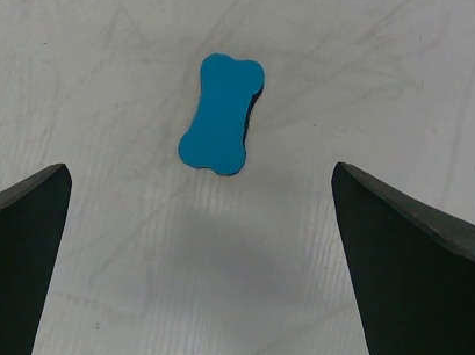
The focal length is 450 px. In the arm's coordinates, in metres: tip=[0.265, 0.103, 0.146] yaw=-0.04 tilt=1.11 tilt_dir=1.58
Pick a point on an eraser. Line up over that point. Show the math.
Eraser: pixel (221, 115)
Spot straight below the gripper: (224, 199)
Offset right in the image ~ 0.000 m
Offset up in the image ~ 0.049 m
Image right, in the arm's axes = (cos(yaw), sin(yaw)) = (cos(-0.04), sin(-0.04)) = (0.999, -0.040)
Image up, in the arm's axes = (-sin(yaw), cos(yaw)) = (0.040, 0.999)
Move = offset right * image right + offset up * image up = 0.000 * (0.999, -0.040) + 0.049 * (0.040, 0.999) = (0.002, 0.049) m
Goal = tip + move = (0.265, 0.103) + (0.002, 0.049) = (0.267, 0.152) m
Distance to move = sqrt(0.002**2 + 0.049**2) = 0.049 m
Lined up before moving (within 0.02 m)? 0.049 >= 0.02, so no
